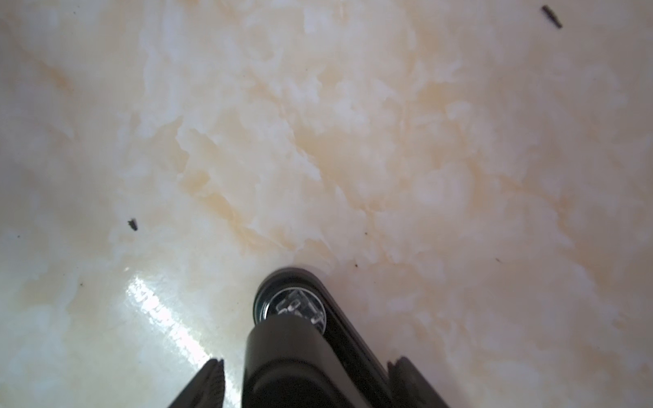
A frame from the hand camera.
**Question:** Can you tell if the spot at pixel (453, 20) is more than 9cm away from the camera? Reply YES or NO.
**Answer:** YES

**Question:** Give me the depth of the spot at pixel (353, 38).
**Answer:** Looking through the camera, the spot at pixel (353, 38) is about 13.5cm away.

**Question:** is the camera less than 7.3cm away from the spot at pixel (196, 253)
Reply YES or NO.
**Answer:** NO

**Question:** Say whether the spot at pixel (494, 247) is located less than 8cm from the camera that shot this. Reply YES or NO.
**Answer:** NO

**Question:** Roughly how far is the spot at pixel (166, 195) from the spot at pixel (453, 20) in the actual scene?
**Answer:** The distance of the spot at pixel (166, 195) from the spot at pixel (453, 20) is about 15.8cm.

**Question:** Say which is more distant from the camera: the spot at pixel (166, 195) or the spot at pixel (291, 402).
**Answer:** When the spot at pixel (166, 195) and the spot at pixel (291, 402) are compared by camera distance, the farther is the spot at pixel (166, 195).

